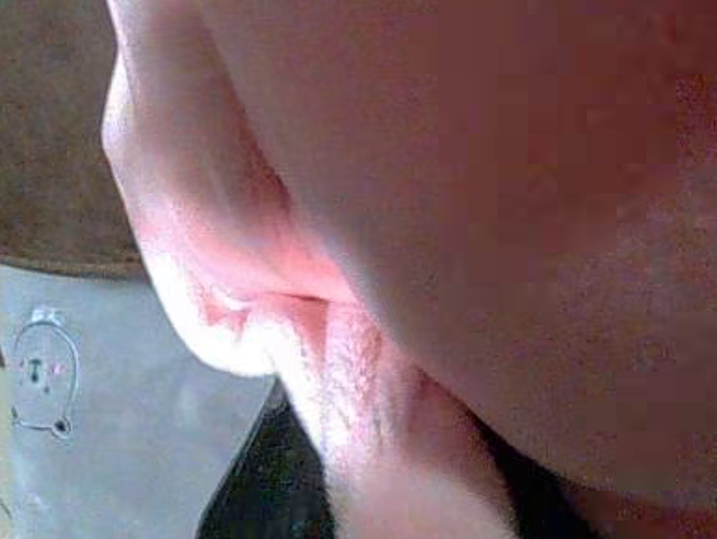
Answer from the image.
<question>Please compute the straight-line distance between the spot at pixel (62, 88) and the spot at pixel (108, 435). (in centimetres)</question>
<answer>34.9cm</answer>
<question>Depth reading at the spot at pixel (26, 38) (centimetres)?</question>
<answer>28.2cm</answer>
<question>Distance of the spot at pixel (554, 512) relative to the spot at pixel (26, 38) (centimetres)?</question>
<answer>28.2cm</answer>
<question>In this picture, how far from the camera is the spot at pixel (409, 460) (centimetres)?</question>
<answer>6.2cm</answer>
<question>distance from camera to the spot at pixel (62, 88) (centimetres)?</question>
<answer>28.0cm</answer>
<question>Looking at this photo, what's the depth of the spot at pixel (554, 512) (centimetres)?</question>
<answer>6.4cm</answer>
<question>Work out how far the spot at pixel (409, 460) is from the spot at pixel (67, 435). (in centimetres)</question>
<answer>56.4cm</answer>
